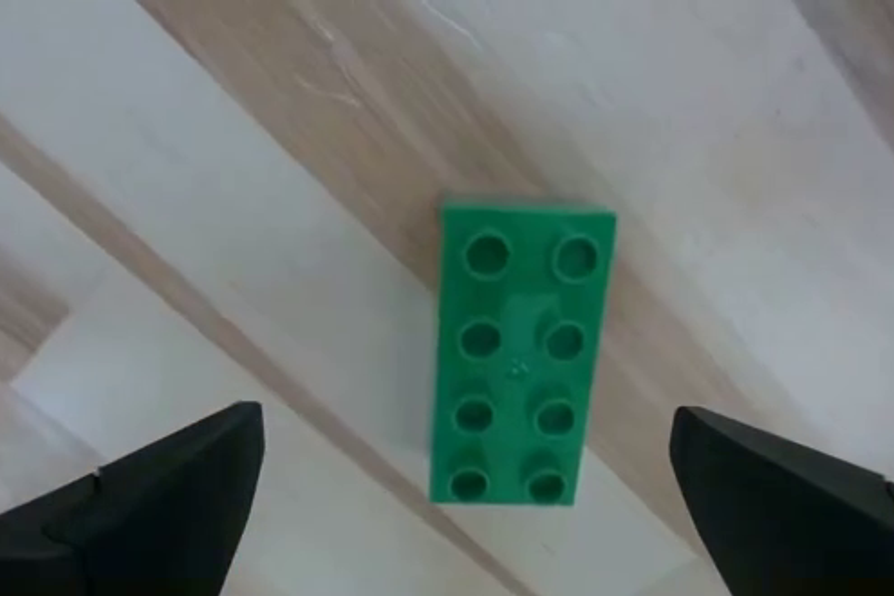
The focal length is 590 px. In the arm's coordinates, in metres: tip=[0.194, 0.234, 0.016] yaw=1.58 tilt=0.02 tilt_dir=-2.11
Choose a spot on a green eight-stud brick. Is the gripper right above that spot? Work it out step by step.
Green eight-stud brick: at (521, 353)
Where the gripper would land: (471, 409)
Gap right in the image ≈ 0.009 m
Gap up in the image ≈ 0.012 m
Image right, in the arm's axes = (cos(yaw), sin(yaw)) = (cos(1.58), sin(1.58)) = (-0.009, 1.000)
Image up, in the arm's axes = (-sin(yaw), cos(yaw)) = (-1.000, -0.009)
Move = gap right × image right + gap up × image up = 0.009 × (-0.009, 1.000) + 0.012 × (-1.000, -0.009) = (-0.012, 0.009) m
Goal = tip + move = (0.194, 0.234) + (-0.012, 0.009) = (0.182, 0.243) m
Length of the move = √((-0.012)² + 0.009²) = 0.015 m
Lined up (within 0.02 m)? 0.015 < 0.02, so yes
